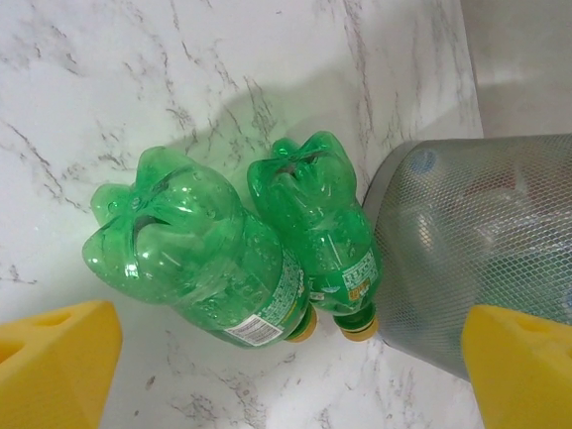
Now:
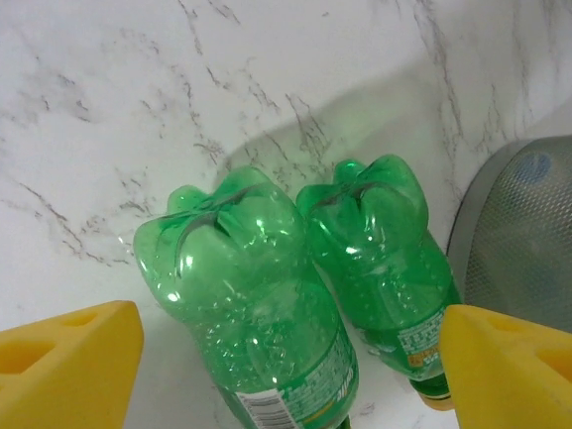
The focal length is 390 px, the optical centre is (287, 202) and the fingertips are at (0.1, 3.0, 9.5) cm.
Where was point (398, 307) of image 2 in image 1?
[339, 253]
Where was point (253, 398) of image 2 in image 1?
[239, 328]
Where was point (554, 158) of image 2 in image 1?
[438, 154]
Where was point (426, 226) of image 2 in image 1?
[355, 193]
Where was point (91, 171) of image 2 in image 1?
[75, 122]
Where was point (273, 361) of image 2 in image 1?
[244, 299]
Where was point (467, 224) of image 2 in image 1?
[374, 203]
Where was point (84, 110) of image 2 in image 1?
[73, 63]
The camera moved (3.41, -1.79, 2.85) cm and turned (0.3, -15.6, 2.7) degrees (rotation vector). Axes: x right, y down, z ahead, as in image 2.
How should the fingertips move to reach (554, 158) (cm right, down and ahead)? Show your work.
Match in image 1: (438, 154)
Lens distortion: small, but the shift is too small to rely on once the turn is undone
Estimated depth ≈ 25.4 cm
Right of the camera ≈ 17.7 cm
Down from the camera ≈ -2.9 cm
Offset = (right, down, depth) - fingertips = (17.7, -2.9, 25.4) - (0.1, 3.0, 9.5) = (17.6, -5.9, 15.9) cm
Between the fingers? no
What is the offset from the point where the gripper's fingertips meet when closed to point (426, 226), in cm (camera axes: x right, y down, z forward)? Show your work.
Match in image 1: (355, 193)
Lens distortion: small
Without the rotation = (355, 193) rotated by (-0.3, 15.6, -2.7) degrees = (472, 188)
Parallax in x = 472 - 426 = 46 px
Pixels from centre = 472 - 287 = 185 px
Depth = (focal length × move right - pixels from centre × move ahead) / parallax = (390 × 3.41 - 185 × 2.85) / 46 = (1329.9 - 527.25) / 46 = 802.65 / 46 = 17.4 cm
Right of the camera = (x - centre x) × depth / focal length = (426 - 287) × 17.4 / 390 = 6.2 cm
Down from the camera = (y - centre y) × depth / focal length = (226 - 202) × 17.4 / 390 = 1.1 cm
Offset = (right, down, depth) - fingertips = (6.2, 1.1, 17.4) - (0.1, 3.0, 9.5) = (6.1, -1.9, 7.9) cm
Between the fingers? no
